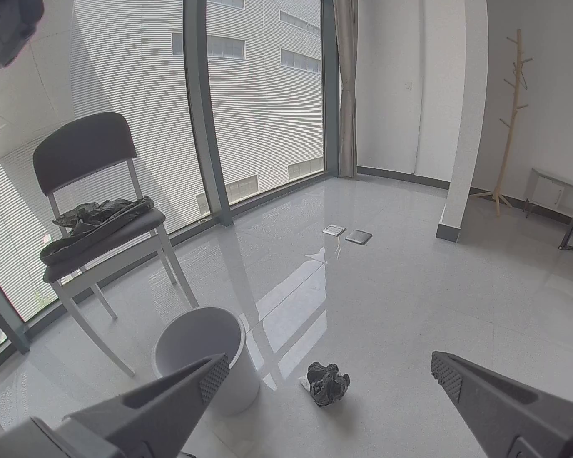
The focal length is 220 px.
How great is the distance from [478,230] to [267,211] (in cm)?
157.7

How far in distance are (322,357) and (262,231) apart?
93.6 centimetres

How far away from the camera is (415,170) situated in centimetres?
210.4

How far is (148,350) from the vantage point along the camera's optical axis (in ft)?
2.22

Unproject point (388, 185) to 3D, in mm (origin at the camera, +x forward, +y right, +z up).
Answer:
(2097, 1061, 481)

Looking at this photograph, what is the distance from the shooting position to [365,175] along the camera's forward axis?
246.1 centimetres

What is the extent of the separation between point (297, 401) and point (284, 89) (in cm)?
216.3

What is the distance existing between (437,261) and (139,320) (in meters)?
1.44

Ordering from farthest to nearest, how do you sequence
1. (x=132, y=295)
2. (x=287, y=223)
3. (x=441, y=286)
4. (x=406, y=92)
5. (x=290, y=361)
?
1. (x=406, y=92)
2. (x=287, y=223)
3. (x=132, y=295)
4. (x=441, y=286)
5. (x=290, y=361)

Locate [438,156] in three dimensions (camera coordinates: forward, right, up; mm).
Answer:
(1882, 1566, 818)

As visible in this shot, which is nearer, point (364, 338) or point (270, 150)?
point (364, 338)

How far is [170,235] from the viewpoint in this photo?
1.36 m

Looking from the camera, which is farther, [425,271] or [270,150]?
[270,150]

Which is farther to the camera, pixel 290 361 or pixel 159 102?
pixel 159 102

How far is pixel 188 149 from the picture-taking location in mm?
1364

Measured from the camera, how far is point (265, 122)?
5.754 ft

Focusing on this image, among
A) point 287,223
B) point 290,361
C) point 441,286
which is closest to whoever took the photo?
point 290,361

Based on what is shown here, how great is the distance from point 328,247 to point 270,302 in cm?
46.6

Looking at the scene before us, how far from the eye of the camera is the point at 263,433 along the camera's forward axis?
41.7 centimetres

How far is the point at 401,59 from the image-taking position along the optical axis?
5.630ft

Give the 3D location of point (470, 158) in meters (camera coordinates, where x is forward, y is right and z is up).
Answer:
(0.842, 0.926, 0.395)

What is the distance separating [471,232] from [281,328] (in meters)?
1.35

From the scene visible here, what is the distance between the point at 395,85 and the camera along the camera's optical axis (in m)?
1.88
